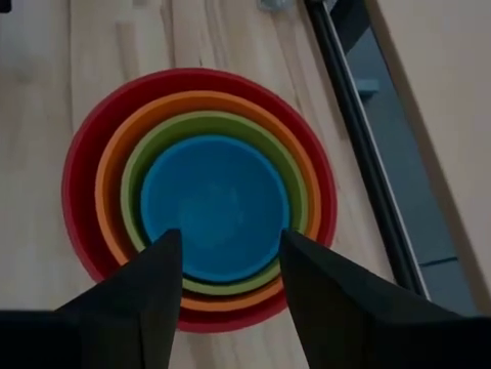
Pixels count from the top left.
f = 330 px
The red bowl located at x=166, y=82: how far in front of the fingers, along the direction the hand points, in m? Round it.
0.27

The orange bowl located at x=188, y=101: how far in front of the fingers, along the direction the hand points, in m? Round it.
0.27

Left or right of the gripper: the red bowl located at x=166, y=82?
left

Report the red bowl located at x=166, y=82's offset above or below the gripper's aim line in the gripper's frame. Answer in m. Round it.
0.03 up

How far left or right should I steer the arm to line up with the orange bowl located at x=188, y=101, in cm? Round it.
2 to the left

